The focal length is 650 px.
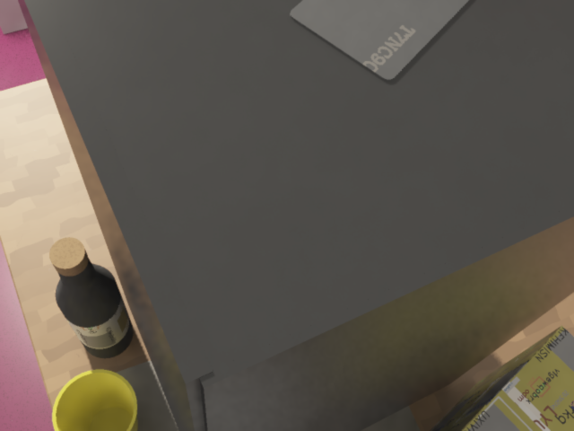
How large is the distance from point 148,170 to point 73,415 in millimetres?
505

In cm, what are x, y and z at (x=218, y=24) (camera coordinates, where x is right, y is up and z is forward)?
(-2.9, 8.0, 27.1)

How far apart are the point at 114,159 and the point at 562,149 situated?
0.572 feet

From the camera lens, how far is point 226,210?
9.09 inches

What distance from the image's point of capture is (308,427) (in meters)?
0.445

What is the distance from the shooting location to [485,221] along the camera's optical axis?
0.239 meters

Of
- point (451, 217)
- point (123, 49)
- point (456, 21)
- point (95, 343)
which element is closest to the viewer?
point (451, 217)

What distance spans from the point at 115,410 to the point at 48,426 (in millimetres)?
948

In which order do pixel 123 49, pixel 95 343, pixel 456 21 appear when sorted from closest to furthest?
1. pixel 123 49
2. pixel 456 21
3. pixel 95 343

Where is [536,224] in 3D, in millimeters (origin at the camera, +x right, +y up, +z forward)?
(93, -3, 240)

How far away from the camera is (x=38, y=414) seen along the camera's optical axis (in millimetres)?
1553

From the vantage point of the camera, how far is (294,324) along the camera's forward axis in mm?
214

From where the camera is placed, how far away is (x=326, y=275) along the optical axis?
0.223 meters

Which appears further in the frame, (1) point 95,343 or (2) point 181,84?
(1) point 95,343

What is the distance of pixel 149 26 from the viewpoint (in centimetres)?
26.7

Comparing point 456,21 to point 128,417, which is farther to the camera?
point 128,417

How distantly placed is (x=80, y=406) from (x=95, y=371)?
64mm

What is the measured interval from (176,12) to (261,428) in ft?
0.694

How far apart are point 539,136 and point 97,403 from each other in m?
0.585

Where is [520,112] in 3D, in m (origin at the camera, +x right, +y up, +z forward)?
(0.096, 0.042, 0.264)

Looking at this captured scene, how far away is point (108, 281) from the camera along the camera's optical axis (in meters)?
0.632

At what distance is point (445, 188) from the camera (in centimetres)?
24.4
